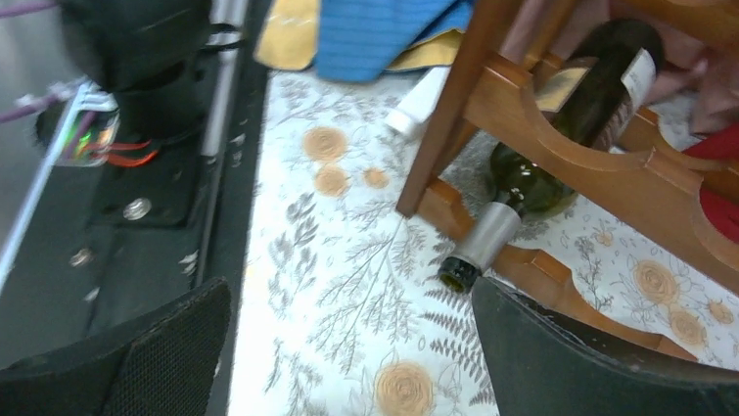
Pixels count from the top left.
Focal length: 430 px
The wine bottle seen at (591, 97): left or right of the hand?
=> Going by the photo, right.
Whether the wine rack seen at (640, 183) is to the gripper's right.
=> Yes.
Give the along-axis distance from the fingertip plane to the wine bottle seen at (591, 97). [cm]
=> Roughly 19.7 centimetres ahead of the tips.
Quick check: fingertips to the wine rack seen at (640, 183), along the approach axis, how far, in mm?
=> Approx. 69 millimetres.
